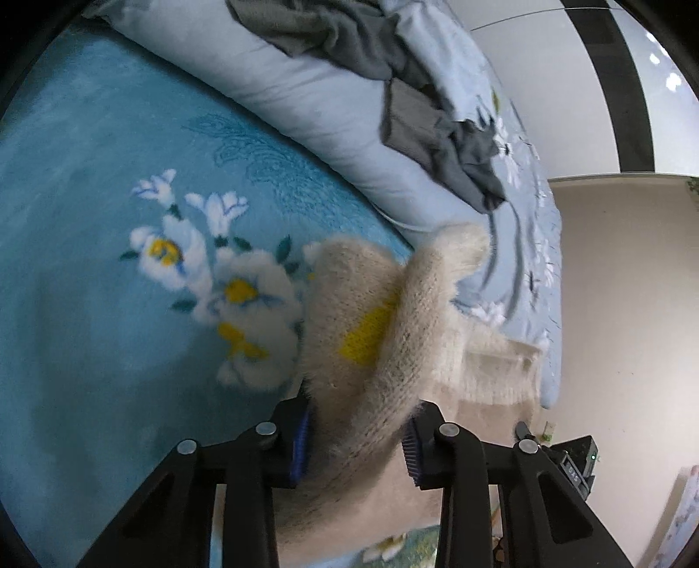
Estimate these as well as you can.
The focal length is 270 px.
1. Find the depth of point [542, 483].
4.9 centimetres
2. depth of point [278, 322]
18.4 centimetres
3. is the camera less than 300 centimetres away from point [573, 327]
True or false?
true
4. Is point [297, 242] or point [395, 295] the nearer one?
point [395, 295]
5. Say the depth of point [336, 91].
15.9 centimetres
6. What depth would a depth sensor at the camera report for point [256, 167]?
17.1 centimetres
